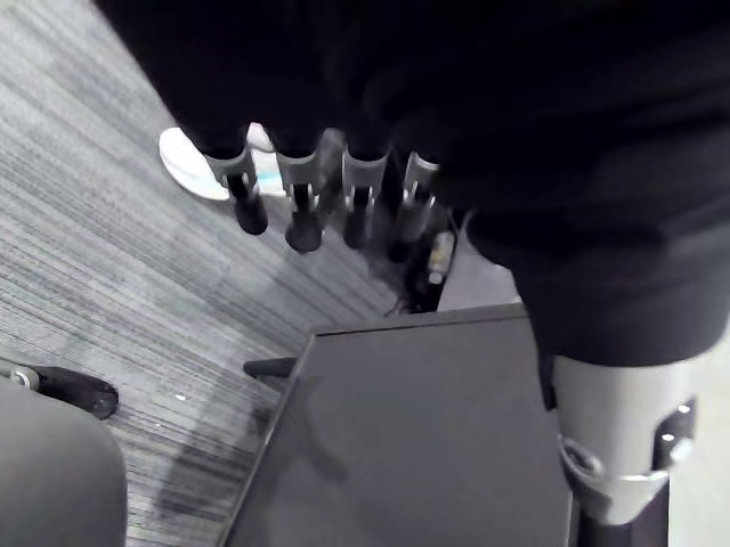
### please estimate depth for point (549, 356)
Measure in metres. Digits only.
0.064

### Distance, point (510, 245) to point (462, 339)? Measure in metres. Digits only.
0.243

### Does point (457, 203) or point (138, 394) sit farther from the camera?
point (138, 394)

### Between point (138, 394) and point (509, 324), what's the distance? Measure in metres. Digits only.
0.584

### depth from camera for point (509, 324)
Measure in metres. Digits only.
0.264

